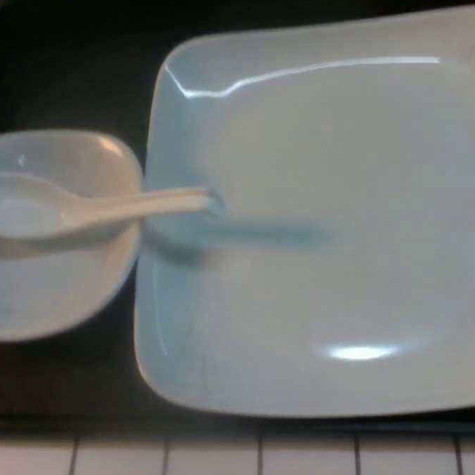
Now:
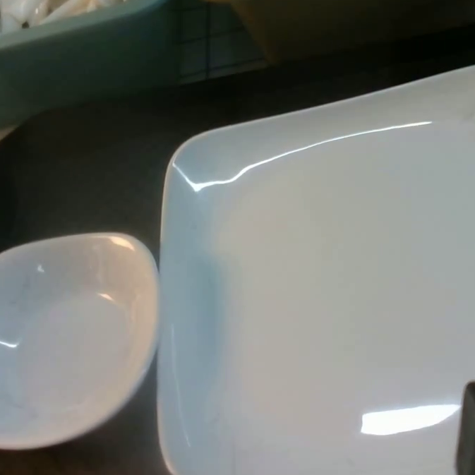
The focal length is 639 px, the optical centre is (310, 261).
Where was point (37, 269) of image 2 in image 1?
[19, 162]
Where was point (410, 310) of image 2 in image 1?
[386, 246]
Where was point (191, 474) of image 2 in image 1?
[163, 378]
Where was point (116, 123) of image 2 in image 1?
[105, 16]
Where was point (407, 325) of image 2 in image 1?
[381, 261]
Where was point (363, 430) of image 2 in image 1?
[329, 354]
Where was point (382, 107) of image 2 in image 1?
[381, 39]
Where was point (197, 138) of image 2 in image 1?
[191, 44]
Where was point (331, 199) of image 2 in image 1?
[320, 127]
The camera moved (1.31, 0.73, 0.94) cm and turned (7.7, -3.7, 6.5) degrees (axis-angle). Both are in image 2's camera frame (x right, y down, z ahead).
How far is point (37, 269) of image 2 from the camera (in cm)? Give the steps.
In image 1: (19, 162)
Lens distortion: small
Without the rotation = (19, 162) rotated by (-7.7, 3.7, -6.5) degrees = (65, 280)
Shift in x = 65 - 37 = 28 px
Pixels from centre = 65 - 310 = -245 px
Depth = (focal length * move right - pixels from centre * move ahead) / shift = (639 * 1.31 - (-245) * 0.94) / 28 = (837.09 - (-230.3)) / 28 = 1067.39 / 28 = 38.1 cm
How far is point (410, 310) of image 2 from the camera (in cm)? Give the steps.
In image 1: (386, 246)
Lens distortion: small
Without the rotation = (386, 246) rotated by (-7.7, 3.7, -6.5) degrees = (431, 321)
Shift in x = 431 - 410 = 21 px
Pixels from centre = 431 - 310 = 121 px
Depth = (focal length * move right - pixels from centre * move ahead) / shift = (639 * 1.31 - 121 * 0.94) / 21 = (837.09 - 113.74) / 21 = 723.35 / 21 = 34.4 cm
